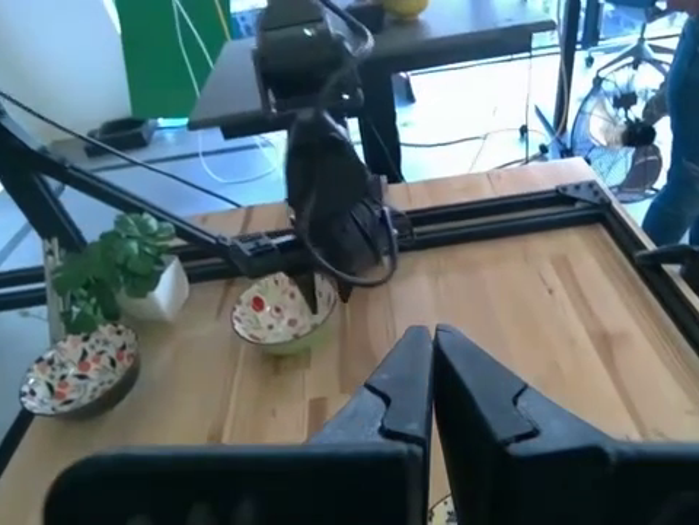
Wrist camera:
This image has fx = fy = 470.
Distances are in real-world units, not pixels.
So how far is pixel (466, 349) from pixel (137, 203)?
61.1 centimetres
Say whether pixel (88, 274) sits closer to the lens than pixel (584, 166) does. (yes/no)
Yes
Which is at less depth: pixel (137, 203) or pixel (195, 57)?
Pixel (137, 203)
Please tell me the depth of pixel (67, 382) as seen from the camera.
56.0 centimetres
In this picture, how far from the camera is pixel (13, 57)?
311.0 centimetres
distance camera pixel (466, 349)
8.8 centimetres
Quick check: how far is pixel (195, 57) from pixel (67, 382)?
258.6 centimetres
